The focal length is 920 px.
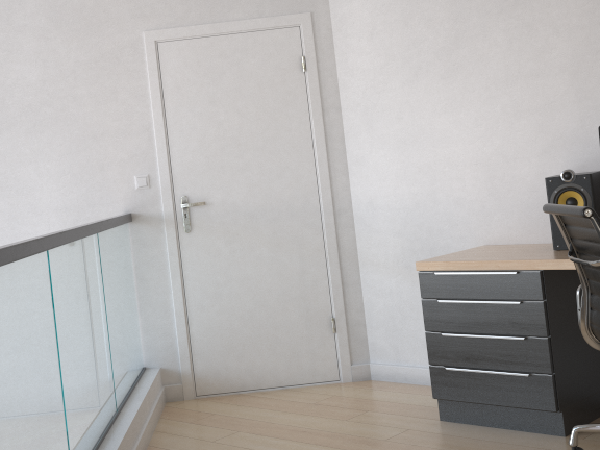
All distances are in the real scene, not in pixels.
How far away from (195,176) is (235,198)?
10.5 inches

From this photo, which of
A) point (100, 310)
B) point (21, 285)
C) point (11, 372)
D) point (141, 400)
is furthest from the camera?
point (141, 400)

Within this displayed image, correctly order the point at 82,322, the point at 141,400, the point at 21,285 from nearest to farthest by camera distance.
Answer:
the point at 21,285 < the point at 82,322 < the point at 141,400

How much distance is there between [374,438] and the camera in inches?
167

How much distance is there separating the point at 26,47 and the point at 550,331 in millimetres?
3253

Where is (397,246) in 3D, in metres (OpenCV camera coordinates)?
(0.53, 0.11, 5.16)

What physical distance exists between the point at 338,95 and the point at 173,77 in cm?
95

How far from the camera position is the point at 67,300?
3509mm

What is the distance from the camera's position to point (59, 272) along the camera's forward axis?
343 centimetres

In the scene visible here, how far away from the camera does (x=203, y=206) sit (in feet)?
17.4

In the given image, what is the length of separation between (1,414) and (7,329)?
10.1 inches

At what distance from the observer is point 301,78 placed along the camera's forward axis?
5285 millimetres

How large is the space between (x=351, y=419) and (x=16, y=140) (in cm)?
245

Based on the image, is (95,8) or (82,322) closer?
(82,322)

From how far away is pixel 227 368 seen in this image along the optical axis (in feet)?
17.6

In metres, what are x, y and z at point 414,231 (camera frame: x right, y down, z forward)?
(0.62, 0.03, 5.07)

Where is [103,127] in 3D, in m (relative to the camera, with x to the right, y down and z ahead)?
(-1.13, -0.56, 5.25)

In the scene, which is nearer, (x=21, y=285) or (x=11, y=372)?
(x=11, y=372)

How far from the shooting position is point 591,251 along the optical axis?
349 cm

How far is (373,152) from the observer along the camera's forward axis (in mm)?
5187

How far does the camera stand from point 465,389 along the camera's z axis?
425 centimetres

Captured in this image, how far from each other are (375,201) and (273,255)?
0.66 metres

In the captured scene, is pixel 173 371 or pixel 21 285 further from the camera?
pixel 173 371
